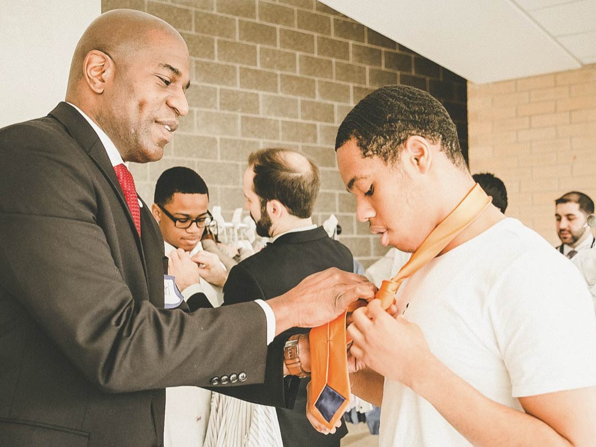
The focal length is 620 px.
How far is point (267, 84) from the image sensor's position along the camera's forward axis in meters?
6.11

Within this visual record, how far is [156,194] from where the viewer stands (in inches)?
137

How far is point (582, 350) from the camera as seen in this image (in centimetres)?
110

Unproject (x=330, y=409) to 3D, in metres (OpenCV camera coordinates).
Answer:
(0.07, 0.41, 1.35)

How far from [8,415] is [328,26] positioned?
20.0 feet

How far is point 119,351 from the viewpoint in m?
1.15

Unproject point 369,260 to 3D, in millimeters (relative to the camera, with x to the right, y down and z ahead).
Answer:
(797, 415, 6926)

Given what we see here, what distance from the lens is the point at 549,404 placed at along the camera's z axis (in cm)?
110

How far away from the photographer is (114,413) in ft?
4.23

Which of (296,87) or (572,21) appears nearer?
(572,21)

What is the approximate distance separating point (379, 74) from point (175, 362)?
639 cm

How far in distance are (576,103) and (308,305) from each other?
5736 mm

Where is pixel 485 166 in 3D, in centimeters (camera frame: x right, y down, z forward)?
(205, -63, 676)

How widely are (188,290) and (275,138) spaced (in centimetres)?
352

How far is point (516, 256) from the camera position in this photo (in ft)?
3.90

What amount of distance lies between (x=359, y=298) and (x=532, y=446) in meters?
0.46

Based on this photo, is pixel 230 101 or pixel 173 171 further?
pixel 230 101

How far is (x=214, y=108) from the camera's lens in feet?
18.7

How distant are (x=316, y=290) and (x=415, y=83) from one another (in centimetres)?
656

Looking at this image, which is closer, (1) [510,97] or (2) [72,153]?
(2) [72,153]

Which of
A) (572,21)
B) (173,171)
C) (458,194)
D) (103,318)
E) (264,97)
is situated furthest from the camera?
(264,97)

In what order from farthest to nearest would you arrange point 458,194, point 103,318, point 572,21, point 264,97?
point 264,97, point 572,21, point 458,194, point 103,318

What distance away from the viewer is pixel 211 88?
5680mm
